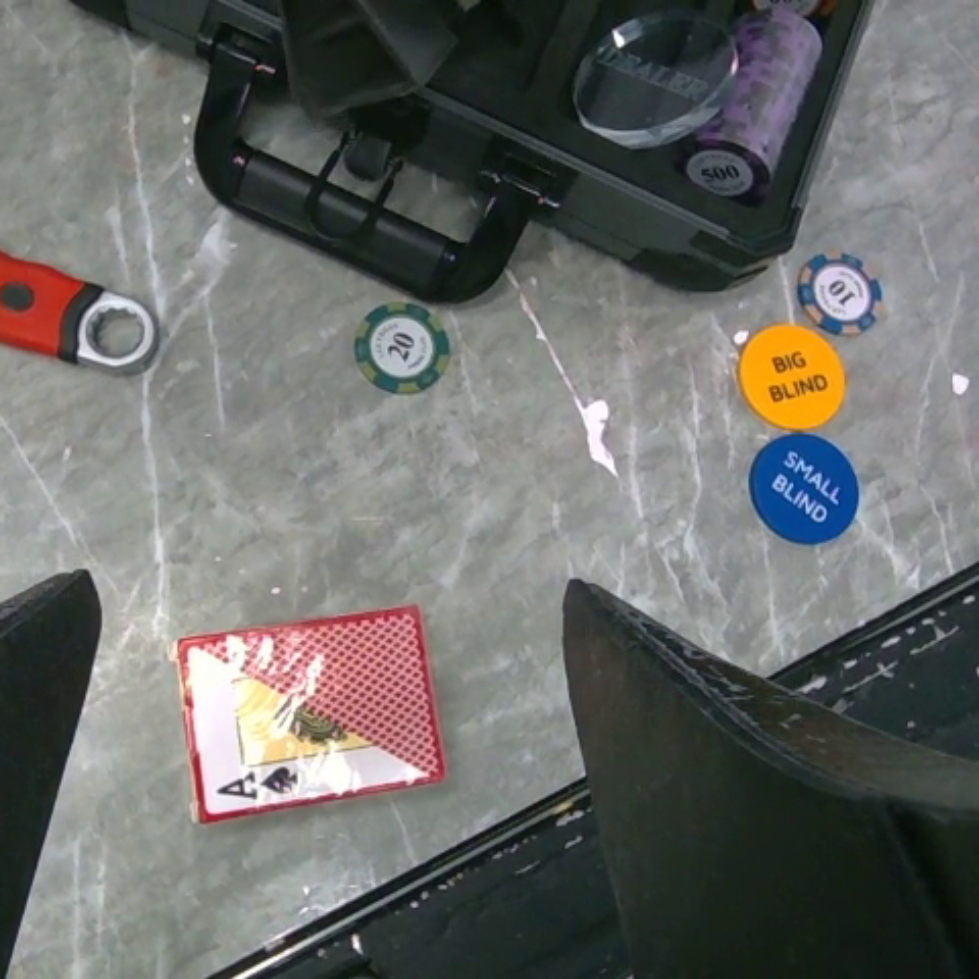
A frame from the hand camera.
I need to line up with the blue disc seen at column 800, row 470. How far sideways? A rough figure will do. Say it as you would aloud.
nineteen centimetres to the right
is the gripper right of the green chip seen at column 398, row 341
nope
Give me the fingertip distance to the case handle seen at column 433, row 266. A rough figure will do. Say it as you would aloud.
twenty-four centimetres
Determine the axial distance between the fingertips and the green chip seen at column 398, row 341. A rough figure will do. Say it as you would aloud.
twenty centimetres
